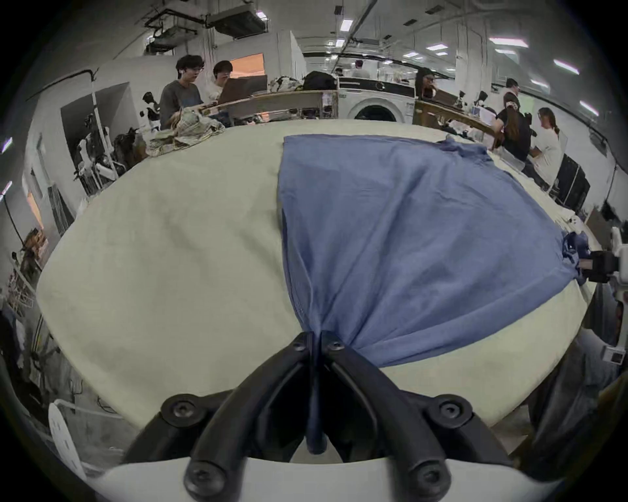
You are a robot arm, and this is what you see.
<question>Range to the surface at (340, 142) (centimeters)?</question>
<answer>about 33.7 cm</answer>
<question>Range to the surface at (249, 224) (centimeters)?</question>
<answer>about 17.7 cm</answer>
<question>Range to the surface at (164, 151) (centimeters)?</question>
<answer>about 53.8 cm</answer>
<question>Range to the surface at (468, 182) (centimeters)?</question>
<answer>about 24.8 cm</answer>
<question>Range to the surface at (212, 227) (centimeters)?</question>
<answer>about 17.6 cm</answer>
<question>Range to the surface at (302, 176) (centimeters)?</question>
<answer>about 23.3 cm</answer>
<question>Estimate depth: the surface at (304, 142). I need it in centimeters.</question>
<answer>about 34.2 cm</answer>
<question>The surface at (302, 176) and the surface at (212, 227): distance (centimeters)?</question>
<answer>about 13.0 cm</answer>
